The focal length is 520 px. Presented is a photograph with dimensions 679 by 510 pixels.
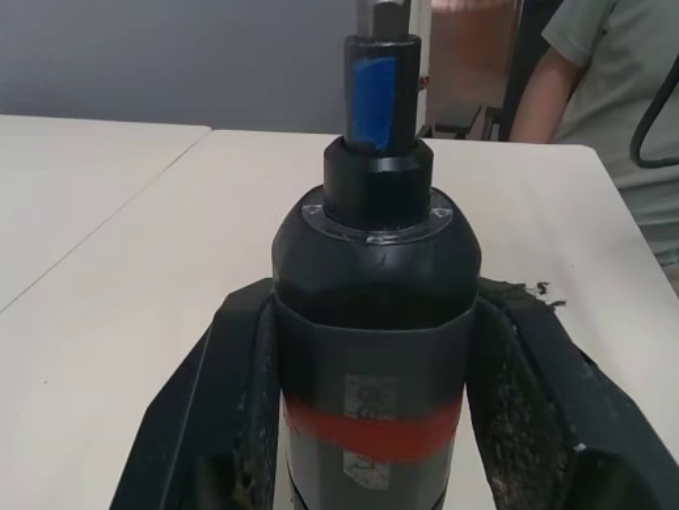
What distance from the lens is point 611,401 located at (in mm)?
63

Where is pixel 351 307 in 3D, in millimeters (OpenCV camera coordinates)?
(2, 7, 73)

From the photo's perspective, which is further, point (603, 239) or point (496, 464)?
point (603, 239)

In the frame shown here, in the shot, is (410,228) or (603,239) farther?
(603,239)

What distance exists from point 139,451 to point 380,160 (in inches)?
1.89

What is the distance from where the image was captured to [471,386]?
0.087 m

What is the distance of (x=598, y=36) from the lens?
784mm

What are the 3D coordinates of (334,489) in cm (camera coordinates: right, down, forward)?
(-0.1, 4.1, 9.0)

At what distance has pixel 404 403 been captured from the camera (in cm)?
7.9

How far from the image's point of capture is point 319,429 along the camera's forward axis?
0.278 ft

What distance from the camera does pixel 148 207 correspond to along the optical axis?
1.327 feet

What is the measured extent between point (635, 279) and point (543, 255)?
0.054 m

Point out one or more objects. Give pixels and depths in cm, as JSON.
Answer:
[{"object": "electric screwdriver", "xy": [375, 323], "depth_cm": 7.3}]

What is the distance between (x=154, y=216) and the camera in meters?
0.392

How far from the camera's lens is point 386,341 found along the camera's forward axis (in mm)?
73

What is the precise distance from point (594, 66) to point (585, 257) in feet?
1.951

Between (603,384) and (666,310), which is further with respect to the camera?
(666,310)
